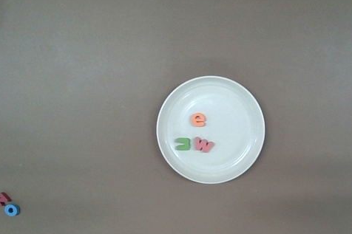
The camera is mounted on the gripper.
For my lab report, what is the width of the beige plate at x=231, y=105?
20.0 cm
At what distance from the camera does the beige plate at x=231, y=105 appear?
53.4 cm
